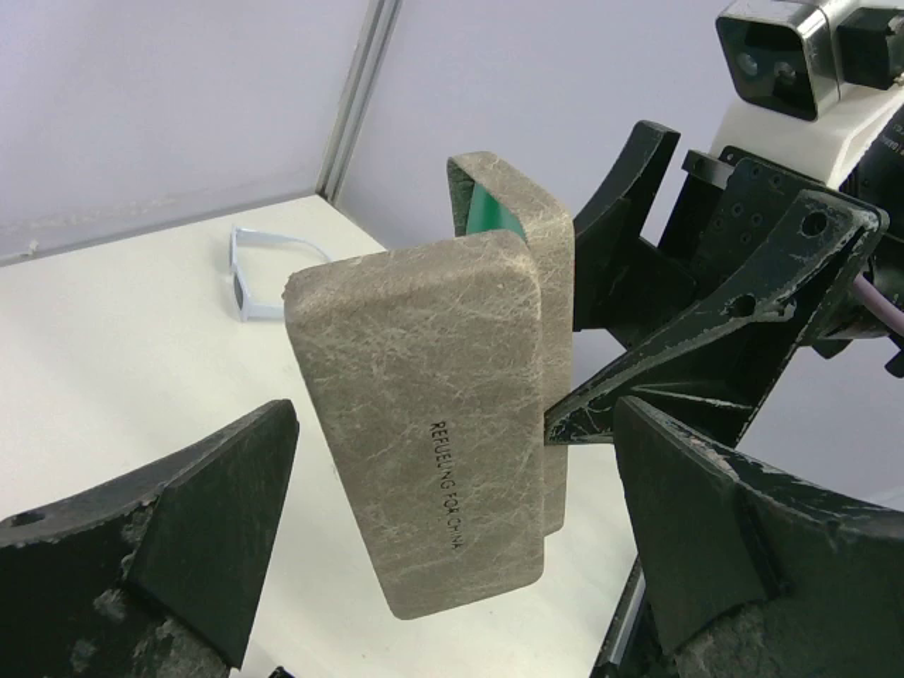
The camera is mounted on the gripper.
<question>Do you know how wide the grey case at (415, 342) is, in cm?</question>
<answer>6.3</answer>
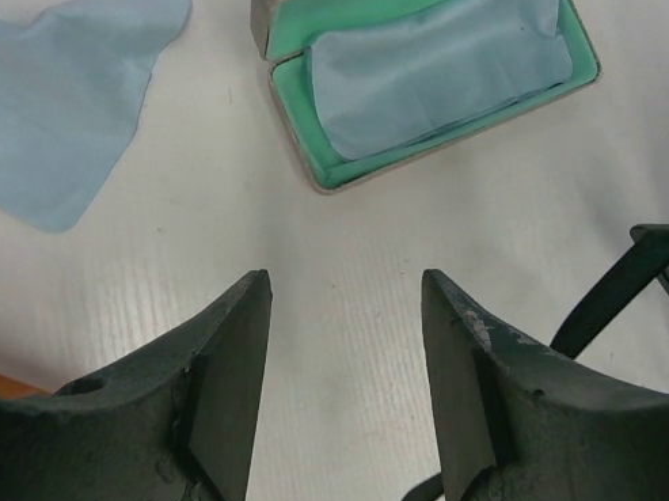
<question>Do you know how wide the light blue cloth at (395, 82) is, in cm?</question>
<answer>5.7</answer>
